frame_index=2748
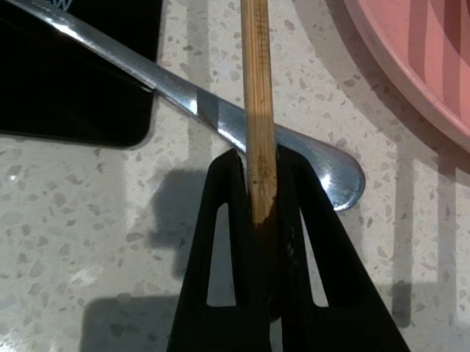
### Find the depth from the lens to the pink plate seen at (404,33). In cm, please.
18.2 cm

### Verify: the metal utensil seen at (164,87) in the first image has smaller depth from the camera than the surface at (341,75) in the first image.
yes

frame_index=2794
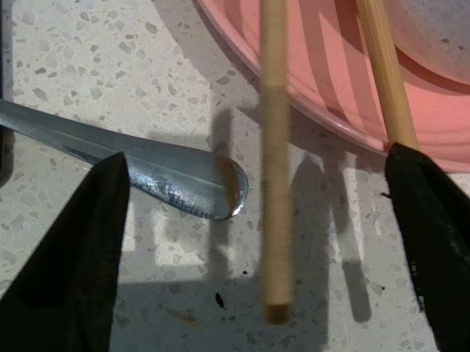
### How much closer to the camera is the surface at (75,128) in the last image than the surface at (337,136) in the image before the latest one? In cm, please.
2.7 cm

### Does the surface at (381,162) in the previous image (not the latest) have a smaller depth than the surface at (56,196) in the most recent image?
no

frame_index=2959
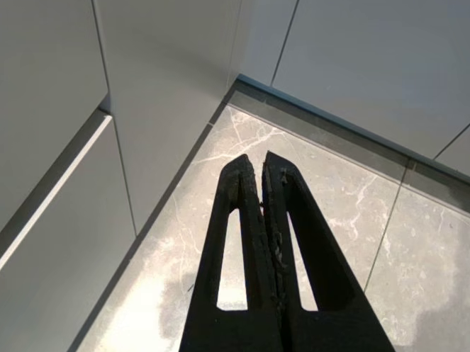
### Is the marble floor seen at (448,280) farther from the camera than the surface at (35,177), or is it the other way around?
the marble floor seen at (448,280)

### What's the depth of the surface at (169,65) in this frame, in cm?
47.0 cm

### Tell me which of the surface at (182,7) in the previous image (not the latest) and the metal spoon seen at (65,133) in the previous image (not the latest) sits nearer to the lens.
the metal spoon seen at (65,133) in the previous image (not the latest)

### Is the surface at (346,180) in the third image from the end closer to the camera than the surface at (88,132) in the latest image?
yes

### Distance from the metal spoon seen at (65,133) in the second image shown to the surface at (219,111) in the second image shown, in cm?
5.2 cm

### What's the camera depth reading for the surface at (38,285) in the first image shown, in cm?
13.3 cm

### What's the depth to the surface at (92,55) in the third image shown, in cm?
31.0 cm

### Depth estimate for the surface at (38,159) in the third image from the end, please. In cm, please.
14.1 cm

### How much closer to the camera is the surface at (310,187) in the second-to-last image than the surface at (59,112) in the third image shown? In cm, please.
14.0 cm

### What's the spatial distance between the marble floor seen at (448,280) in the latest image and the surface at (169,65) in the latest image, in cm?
67.1 cm

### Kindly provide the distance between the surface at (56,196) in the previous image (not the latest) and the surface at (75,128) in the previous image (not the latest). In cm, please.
2.2 cm

